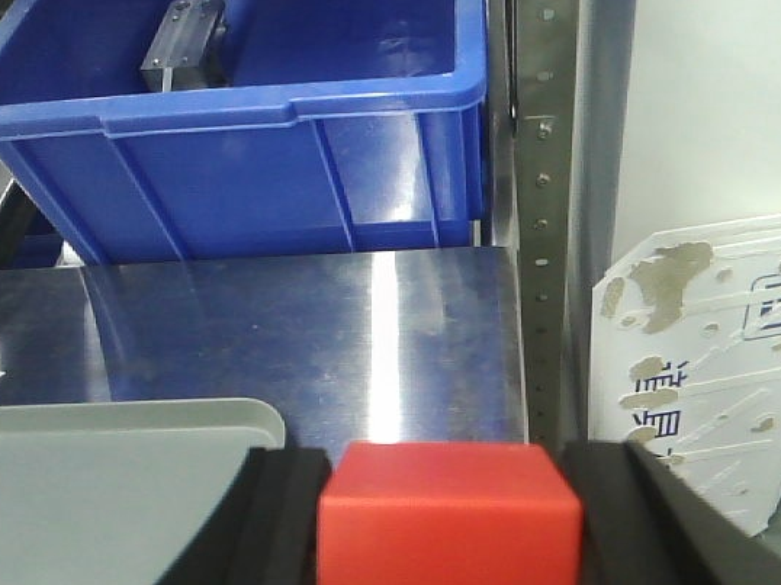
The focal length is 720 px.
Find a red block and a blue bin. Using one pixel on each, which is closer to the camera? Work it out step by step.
Red block: at (450, 540), depth ≈ 8.9 cm
Blue bin: at (341, 145), depth ≈ 48.3 cm
Depths: 8.9 < 48.3
Answer: red block
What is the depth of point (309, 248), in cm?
56.3
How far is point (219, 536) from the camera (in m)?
0.089
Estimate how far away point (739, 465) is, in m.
1.057
